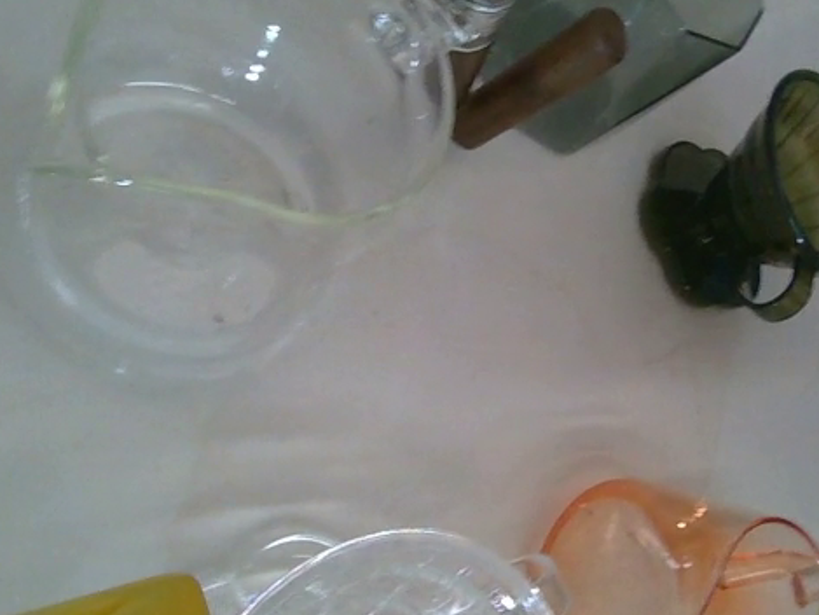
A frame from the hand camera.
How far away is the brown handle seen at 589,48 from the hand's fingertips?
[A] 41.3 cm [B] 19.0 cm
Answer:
[B]
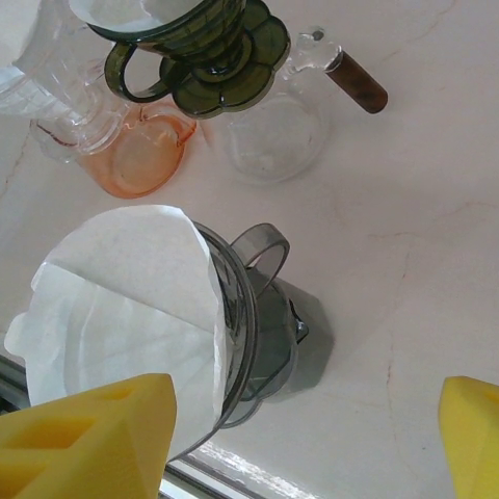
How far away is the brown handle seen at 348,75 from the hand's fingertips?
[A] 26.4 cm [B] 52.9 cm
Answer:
[A]
